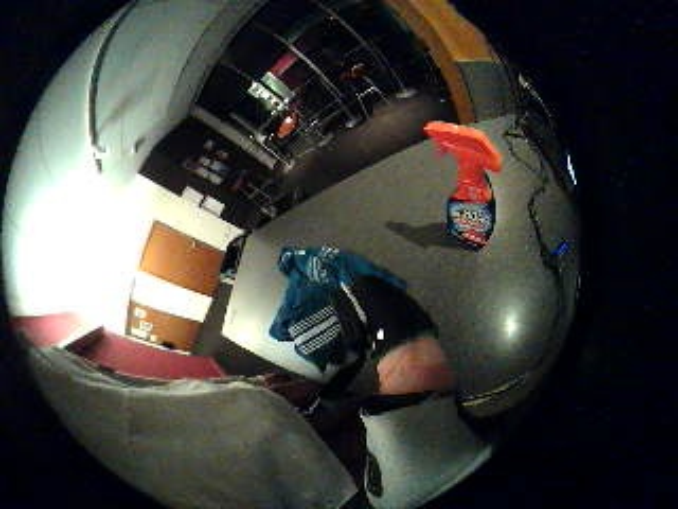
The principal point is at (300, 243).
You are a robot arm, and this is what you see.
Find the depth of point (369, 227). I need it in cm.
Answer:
44.6 cm.
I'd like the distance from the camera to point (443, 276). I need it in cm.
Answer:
26.1 cm.
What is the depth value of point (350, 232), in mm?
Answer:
492 mm.
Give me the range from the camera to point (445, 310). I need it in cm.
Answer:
23.3 cm.
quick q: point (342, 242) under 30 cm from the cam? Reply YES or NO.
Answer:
NO.
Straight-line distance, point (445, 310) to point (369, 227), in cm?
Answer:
28.7 cm.
